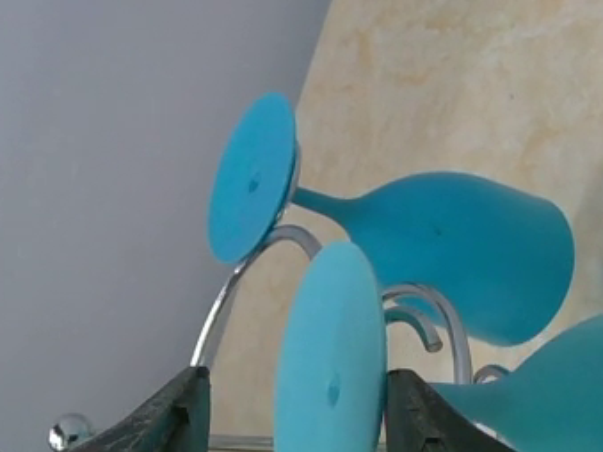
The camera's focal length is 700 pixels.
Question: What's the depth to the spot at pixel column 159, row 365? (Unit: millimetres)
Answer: roughly 873 millimetres

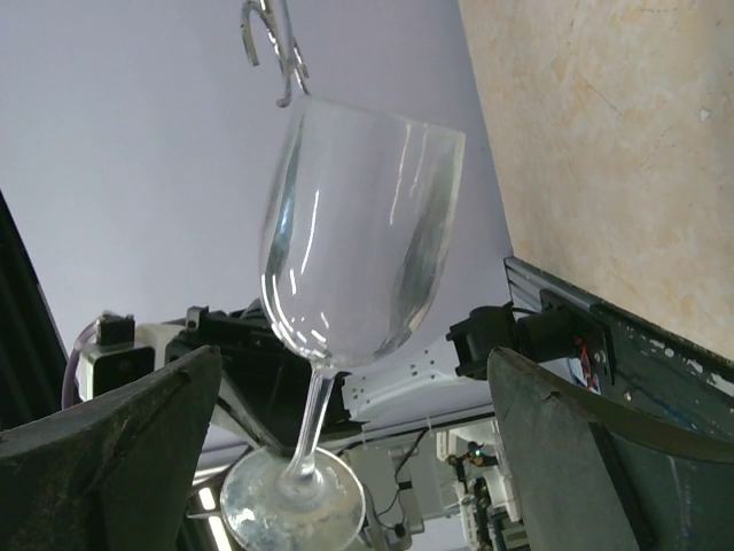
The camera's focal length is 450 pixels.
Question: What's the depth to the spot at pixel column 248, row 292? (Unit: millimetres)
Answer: roughly 882 millimetres

